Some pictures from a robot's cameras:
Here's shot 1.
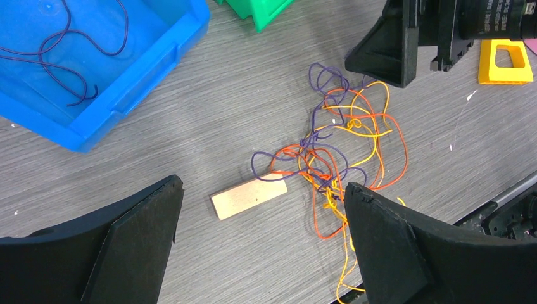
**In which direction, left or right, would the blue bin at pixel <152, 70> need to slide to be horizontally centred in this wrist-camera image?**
Right.

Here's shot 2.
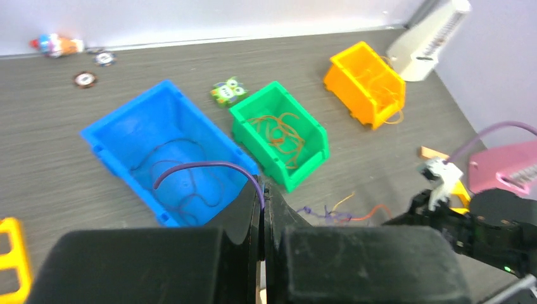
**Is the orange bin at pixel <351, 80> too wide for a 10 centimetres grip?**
Yes.

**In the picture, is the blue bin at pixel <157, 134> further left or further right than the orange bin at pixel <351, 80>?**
Left.

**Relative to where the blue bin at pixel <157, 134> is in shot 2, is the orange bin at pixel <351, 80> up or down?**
Up.

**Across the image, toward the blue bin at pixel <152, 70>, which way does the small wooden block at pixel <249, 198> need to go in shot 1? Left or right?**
Left.

